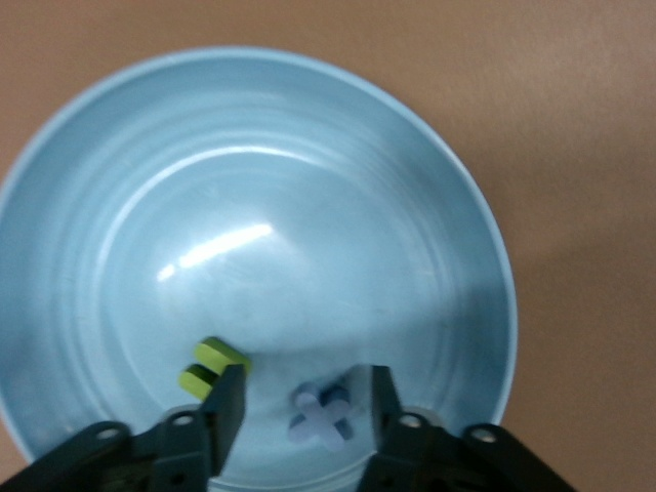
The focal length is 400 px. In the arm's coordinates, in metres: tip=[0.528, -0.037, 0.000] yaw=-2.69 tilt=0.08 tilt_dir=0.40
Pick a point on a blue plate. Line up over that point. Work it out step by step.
Blue plate: pixel (257, 185)
Where the gripper would land: (306, 400)
Error right in the picture: about -0.017 m
Error up in the picture: about 0.089 m
Picture right, in the arm's axes = (cos(yaw), sin(yaw)) = (cos(-2.69), sin(-2.69)) = (-0.900, -0.436)
Picture up, in the arm's axes = (-sin(yaw), cos(yaw)) = (0.436, -0.900)
Move = error right * picture right + error up * picture up = -0.017 * (-0.900, -0.436) + 0.089 * (0.436, -0.900) = (0.054, -0.073) m
Target = tip + move = (0.528, -0.037) + (0.054, -0.073) = (0.582, -0.110) m
Distance to move = sqrt(0.054^2 + (-0.073)^2) = 0.091 m
Lined up to begin with (within 0.02 m)? 0.091 >= 0.02, so no
